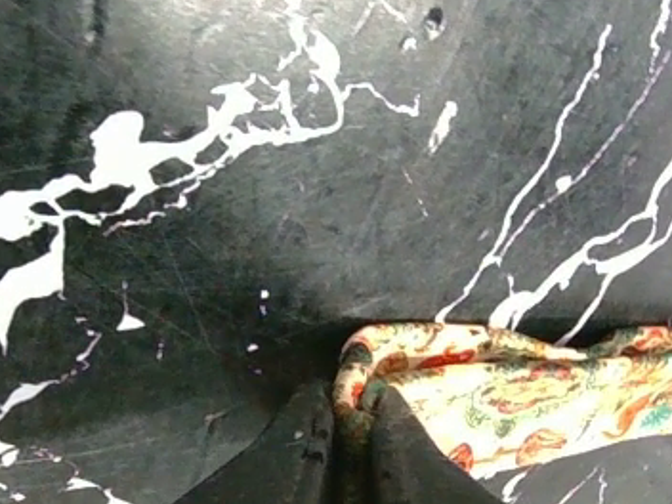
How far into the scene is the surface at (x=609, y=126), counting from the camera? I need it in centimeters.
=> 15.0 cm
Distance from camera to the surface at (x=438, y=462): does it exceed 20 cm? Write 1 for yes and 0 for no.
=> 0
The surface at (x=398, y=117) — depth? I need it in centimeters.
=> 12.3 cm
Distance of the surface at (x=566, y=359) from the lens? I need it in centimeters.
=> 18.8 cm
